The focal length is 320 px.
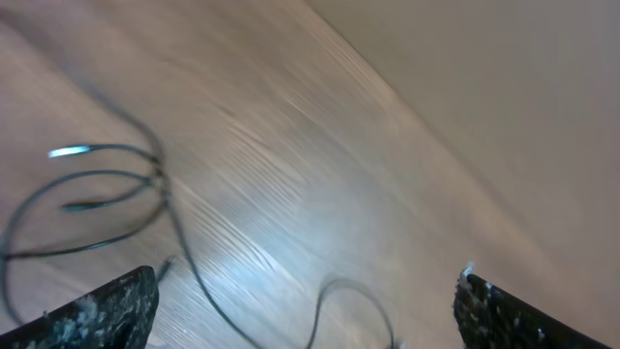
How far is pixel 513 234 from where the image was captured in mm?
641

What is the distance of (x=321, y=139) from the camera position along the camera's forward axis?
0.52 metres

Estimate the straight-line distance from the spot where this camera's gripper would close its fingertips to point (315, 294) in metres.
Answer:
0.40

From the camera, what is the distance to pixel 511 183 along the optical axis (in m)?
0.60

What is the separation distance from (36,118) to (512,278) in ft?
2.68

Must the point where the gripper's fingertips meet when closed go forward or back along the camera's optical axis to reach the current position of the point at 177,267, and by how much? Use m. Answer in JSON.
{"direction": "forward", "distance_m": 0.309}

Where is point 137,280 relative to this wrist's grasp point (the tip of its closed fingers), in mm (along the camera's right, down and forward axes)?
(-46, -5, -11)

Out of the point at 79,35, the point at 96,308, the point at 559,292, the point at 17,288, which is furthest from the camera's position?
the point at 559,292

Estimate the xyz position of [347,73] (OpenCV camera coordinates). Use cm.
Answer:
(6.5, -18.2, 56.2)

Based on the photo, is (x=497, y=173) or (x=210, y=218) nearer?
(x=210, y=218)

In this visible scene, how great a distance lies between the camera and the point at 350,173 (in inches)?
20.66

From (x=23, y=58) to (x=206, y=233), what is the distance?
1.021 feet

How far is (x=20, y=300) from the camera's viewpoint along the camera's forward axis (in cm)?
34.2

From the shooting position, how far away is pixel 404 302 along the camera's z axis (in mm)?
516

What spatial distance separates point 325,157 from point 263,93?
14.1 cm

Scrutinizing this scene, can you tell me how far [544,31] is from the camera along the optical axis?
38.7 centimetres

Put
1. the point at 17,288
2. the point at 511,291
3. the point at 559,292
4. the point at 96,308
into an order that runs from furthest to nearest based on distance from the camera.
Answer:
1. the point at 559,292
2. the point at 511,291
3. the point at 17,288
4. the point at 96,308

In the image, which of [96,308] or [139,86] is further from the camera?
[139,86]

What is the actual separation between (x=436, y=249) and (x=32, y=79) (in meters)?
0.65

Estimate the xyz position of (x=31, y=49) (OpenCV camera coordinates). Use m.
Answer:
(-0.350, -0.157, 0.390)

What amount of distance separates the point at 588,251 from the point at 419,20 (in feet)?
1.85

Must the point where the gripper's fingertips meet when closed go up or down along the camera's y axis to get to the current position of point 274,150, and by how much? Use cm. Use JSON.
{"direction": "up", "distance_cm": 7.1}

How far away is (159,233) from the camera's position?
404 mm

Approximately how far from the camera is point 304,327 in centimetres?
45.0

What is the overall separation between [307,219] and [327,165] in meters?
0.10

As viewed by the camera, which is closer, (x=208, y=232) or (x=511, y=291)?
(x=208, y=232)

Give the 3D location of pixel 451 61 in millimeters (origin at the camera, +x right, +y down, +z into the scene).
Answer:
(220, -177, 488)
